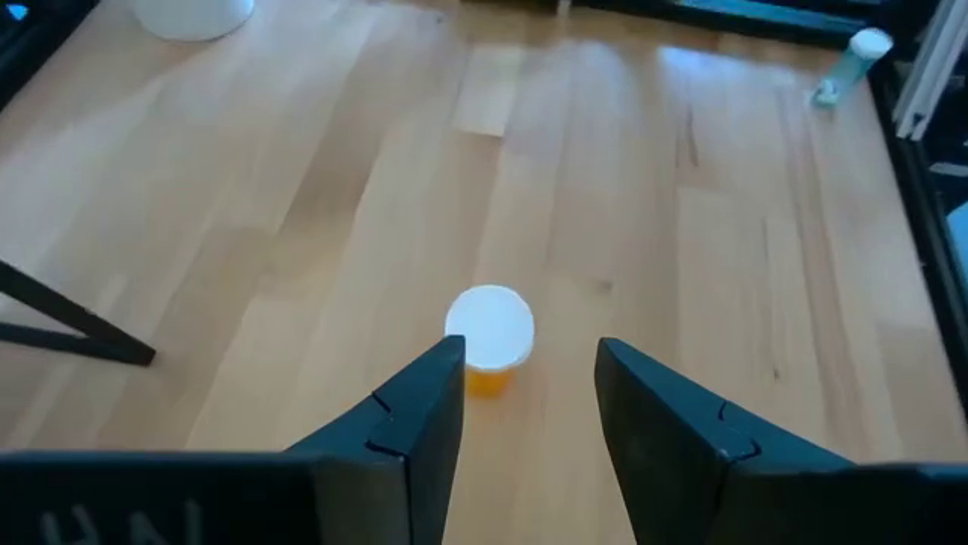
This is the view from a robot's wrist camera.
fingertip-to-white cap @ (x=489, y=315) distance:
0.145 m.
